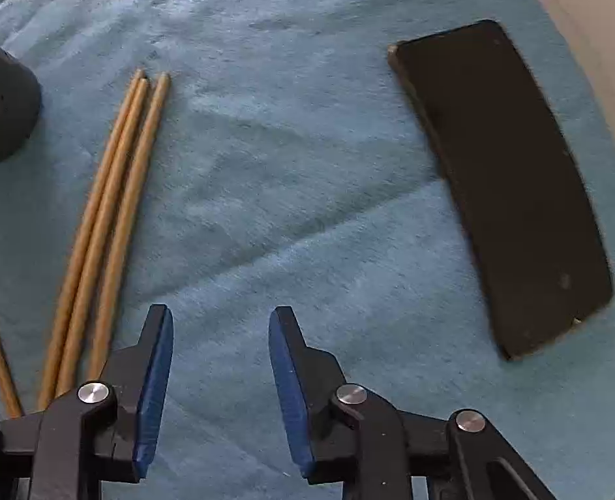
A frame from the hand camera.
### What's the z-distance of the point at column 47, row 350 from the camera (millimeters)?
188 mm, roughly.

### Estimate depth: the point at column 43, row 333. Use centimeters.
Maybe 18.9 cm.

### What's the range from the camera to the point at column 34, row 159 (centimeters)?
It's 19.9 cm away.

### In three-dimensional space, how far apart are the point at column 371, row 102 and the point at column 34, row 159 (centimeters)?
About 20.1 cm, straight-line.

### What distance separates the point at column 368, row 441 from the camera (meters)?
It's 0.072 m away.

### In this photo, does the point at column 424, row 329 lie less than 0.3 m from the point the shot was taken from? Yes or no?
Yes.

